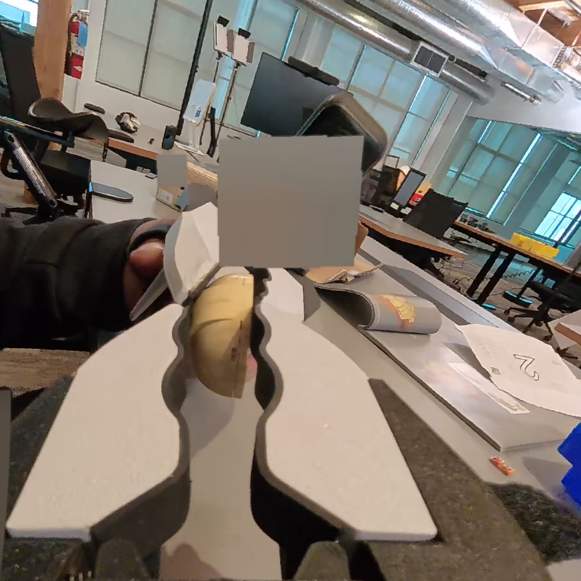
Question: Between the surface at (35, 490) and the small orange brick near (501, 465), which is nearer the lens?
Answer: surface at (35, 490)

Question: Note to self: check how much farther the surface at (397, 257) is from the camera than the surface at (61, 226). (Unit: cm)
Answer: 78.7

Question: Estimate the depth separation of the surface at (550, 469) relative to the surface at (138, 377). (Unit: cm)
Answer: 28.9

